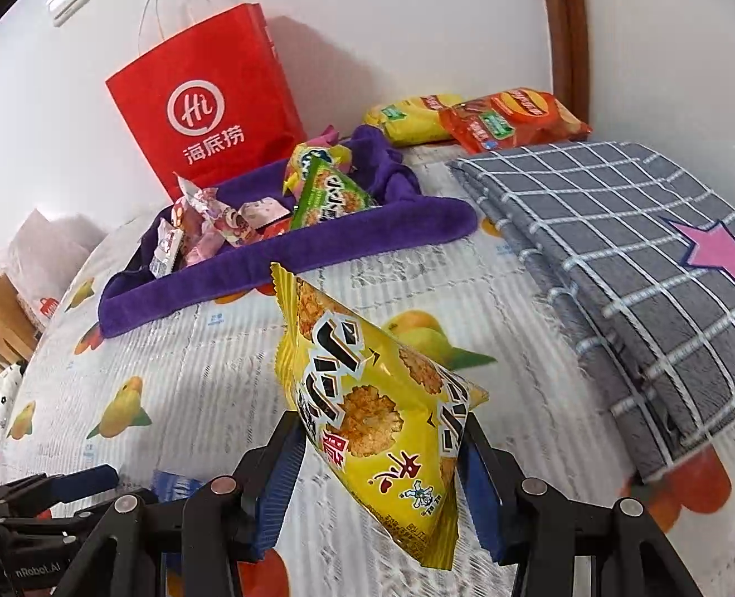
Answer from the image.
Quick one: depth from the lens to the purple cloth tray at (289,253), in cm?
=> 27.6 centimeters
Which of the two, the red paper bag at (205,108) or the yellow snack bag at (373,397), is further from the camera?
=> the red paper bag
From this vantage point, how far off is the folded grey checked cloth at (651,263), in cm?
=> 17.0 centimeters
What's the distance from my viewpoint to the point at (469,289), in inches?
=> 9.1 inches
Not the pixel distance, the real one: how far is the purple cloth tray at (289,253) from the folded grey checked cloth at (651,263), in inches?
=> 10.8 inches
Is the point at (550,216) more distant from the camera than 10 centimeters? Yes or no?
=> yes
